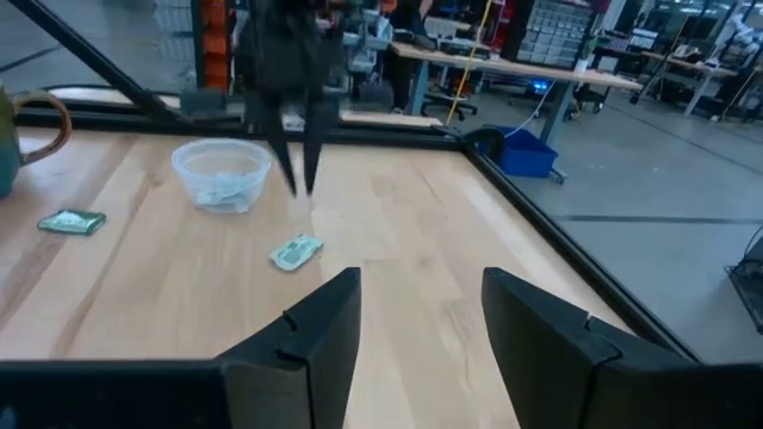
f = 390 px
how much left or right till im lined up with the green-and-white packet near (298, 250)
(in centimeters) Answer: 9.8 centimeters left.
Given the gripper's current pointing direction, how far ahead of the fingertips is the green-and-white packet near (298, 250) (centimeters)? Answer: 26.3 centimeters.
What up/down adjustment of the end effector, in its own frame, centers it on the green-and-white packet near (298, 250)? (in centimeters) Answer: 11.8 centimeters down.
